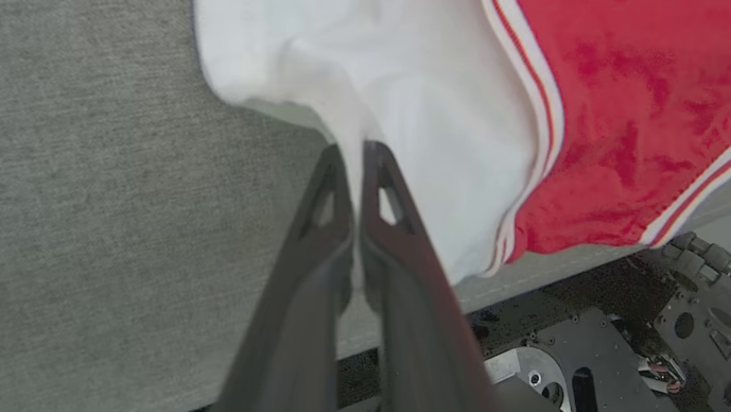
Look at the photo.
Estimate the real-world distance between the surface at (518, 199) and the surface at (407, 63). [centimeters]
I'd say 5.7cm.
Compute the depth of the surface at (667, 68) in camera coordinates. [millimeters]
It's roughly 187mm from the lens.
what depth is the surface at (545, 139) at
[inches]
Around 6.2in.
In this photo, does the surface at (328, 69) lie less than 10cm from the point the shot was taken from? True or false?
False.
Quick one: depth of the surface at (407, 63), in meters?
About 0.148m.
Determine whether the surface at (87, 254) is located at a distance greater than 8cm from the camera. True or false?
True.
